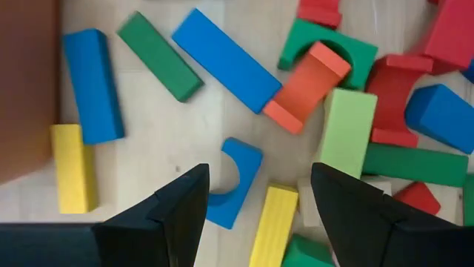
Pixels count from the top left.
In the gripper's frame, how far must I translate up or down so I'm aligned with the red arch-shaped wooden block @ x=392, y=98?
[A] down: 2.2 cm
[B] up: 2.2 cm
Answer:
B
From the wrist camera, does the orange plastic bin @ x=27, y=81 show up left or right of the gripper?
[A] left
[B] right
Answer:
A
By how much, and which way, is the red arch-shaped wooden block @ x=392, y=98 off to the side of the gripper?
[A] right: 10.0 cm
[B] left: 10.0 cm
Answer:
A
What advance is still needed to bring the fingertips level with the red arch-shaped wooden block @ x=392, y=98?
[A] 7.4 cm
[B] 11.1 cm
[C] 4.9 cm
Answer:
A
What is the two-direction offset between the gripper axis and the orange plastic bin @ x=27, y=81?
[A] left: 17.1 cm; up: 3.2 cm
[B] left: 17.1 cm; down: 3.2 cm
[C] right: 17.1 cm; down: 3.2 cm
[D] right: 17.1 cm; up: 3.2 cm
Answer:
A
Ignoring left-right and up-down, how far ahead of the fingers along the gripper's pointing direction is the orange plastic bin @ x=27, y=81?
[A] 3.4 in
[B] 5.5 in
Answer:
A
